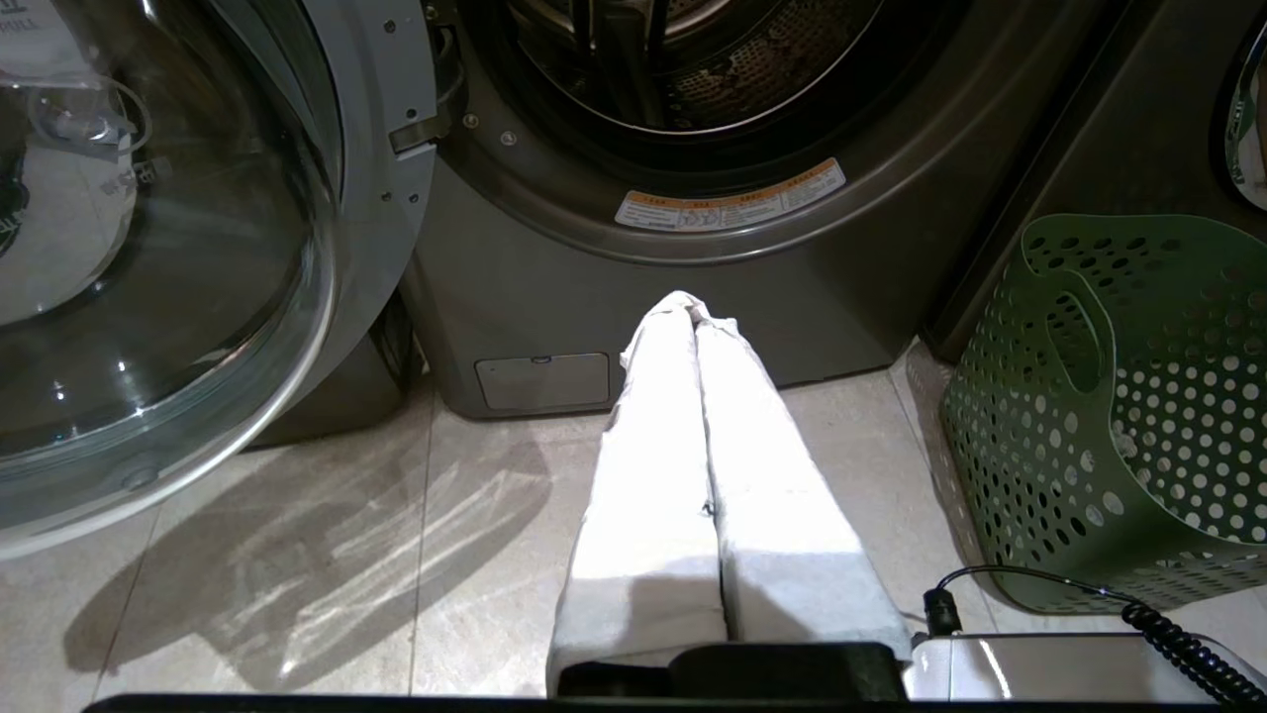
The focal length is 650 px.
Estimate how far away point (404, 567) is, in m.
0.76
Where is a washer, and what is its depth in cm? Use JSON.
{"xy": [749, 154], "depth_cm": 65.6}
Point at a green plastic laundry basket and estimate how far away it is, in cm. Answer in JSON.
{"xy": [1106, 409], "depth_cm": 55.1}
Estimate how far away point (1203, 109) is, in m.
0.61
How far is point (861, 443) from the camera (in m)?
0.88
